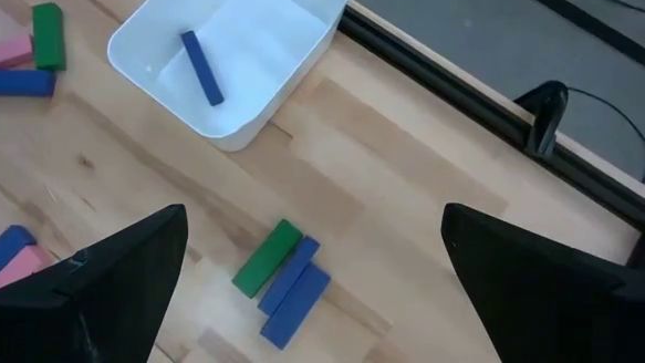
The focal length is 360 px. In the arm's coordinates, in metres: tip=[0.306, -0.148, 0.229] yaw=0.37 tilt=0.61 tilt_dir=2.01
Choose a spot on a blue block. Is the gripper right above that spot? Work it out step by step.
Blue block: at (309, 246)
Going straight down, the gripper lands at: (311, 243)
Error right in the picture ≈ -0.002 m
Error up in the picture ≈ -0.003 m
Picture right, in the arm's axes = (cos(yaw), sin(yaw)) = (cos(0.37), sin(0.37)) = (0.932, 0.362)
Picture up, in the arm's axes = (-sin(yaw), cos(yaw)) = (-0.362, 0.932)
Move = error right * picture right + error up * picture up = -0.002 * (0.932, 0.362) + (-0.003) * (-0.362, 0.932) = (-0.001, -0.004) m
Target = tip + move = (0.306, -0.148) + (-0.001, -0.004) = (0.305, -0.152) m
Distance to move = sqrt((-0.001)^2 + (-0.004)^2) = 0.004 m
Lined up (within 0.02 m)? 0.004 < 0.02, so yes
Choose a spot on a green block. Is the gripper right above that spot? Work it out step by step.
Green block: at (260, 267)
Going straight down, the gripper lands at: (311, 243)
Error right in the picture ≈ -0.046 m
Error up in the picture ≈ -0.022 m
Picture right, in the arm's axes = (cos(yaw), sin(yaw)) = (cos(0.37), sin(0.37)) = (0.932, 0.362)
Picture up, in the arm's axes = (-sin(yaw), cos(yaw)) = (-0.362, 0.932)
Move = error right * picture right + error up * picture up = -0.046 * (0.932, 0.362) + (-0.022) * (-0.362, 0.932) = (-0.035, -0.037) m
Target = tip + move = (0.306, -0.148) + (-0.035, -0.037) = (0.271, -0.185) m
Distance to move = sqrt((-0.035)^2 + (-0.037)^2) = 0.051 m
Lined up (within 0.02 m)? 0.051 >= 0.02, so no
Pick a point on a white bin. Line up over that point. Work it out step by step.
White bin: at (260, 10)
Going straight down, the gripper lands at: (311, 243)
Error right in the picture ≈ -0.053 m
Error up in the picture ≈ 0.248 m
Picture right, in the arm's axes = (cos(yaw), sin(yaw)) = (cos(0.37), sin(0.37)) = (0.932, 0.362)
Picture up, in the arm's axes = (-sin(yaw), cos(yaw)) = (-0.362, 0.932)
Move = error right * picture right + error up * picture up = -0.053 * (0.932, 0.362) + 0.248 * (-0.362, 0.932) = (-0.139, 0.212) m
Target = tip + move = (0.306, -0.148) + (-0.139, 0.212) = (0.167, 0.064) m
Distance to move = sqrt((-0.139)^2 + 0.212^2) = 0.254 m
Lined up already (within 0.02 m)? 0.254 >= 0.02, so no
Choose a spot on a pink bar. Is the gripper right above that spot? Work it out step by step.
Pink bar: at (9, 53)
Going straight down, the gripper lands at: (311, 243)
Error right in the picture ≈ -0.312 m
Error up in the picture ≈ 0.190 m
Picture right, in the arm's axes = (cos(yaw), sin(yaw)) = (cos(0.37), sin(0.37)) = (0.932, 0.362)
Picture up, in the arm's axes = (-sin(yaw), cos(yaw)) = (-0.362, 0.932)
Move = error right * picture right + error up * picture up = -0.312 * (0.932, 0.362) + 0.190 * (-0.362, 0.932) = (-0.360, 0.064) m
Target = tip + move = (0.306, -0.148) + (-0.360, 0.064) = (-0.054, -0.084) m
Distance to move = sqrt((-0.360)^2 + 0.064^2) = 0.366 m
Lined up (within 0.02 m)? 0.366 >= 0.02, so no
